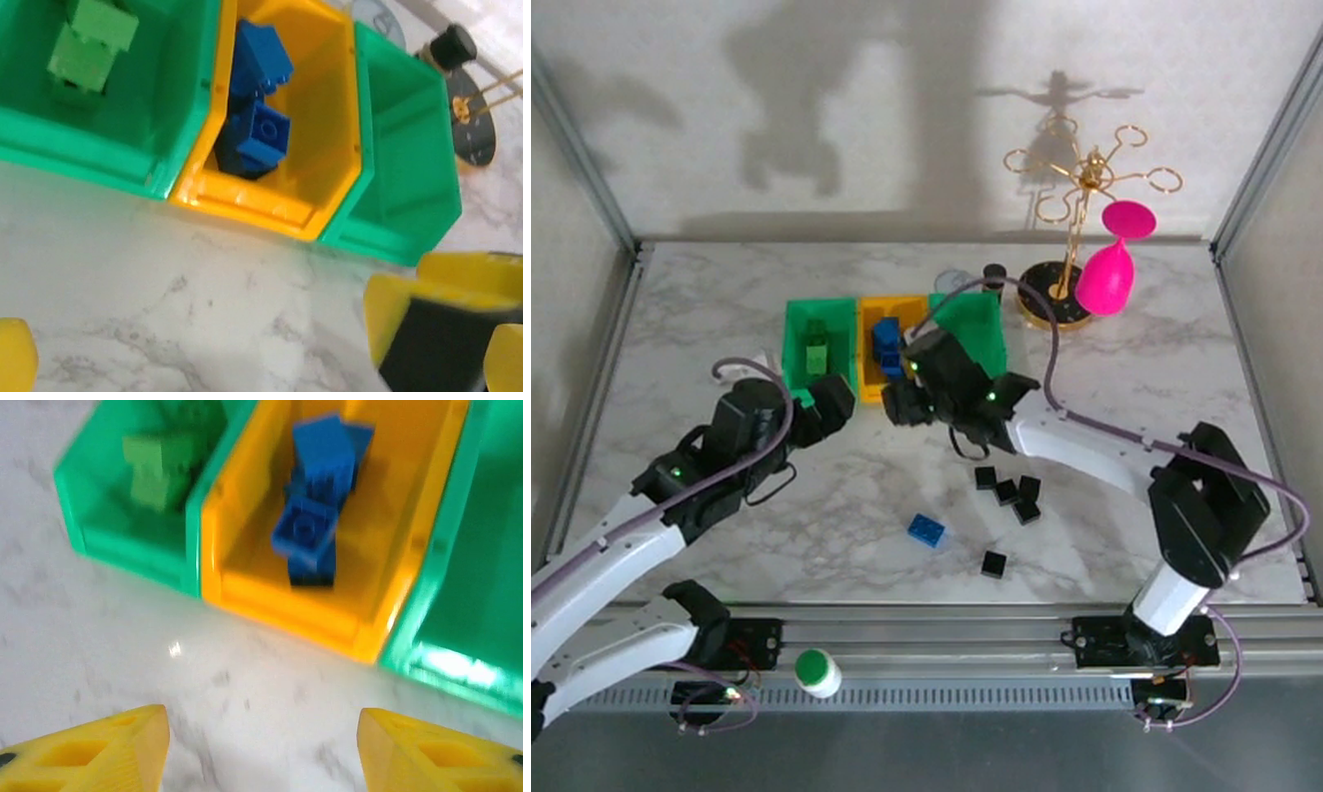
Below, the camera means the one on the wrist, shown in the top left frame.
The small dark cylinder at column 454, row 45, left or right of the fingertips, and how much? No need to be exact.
It's 0.17 m right.
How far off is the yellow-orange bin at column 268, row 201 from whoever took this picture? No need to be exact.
Maybe 0.31 m.
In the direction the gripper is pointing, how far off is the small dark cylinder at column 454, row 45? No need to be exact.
0.36 m more.
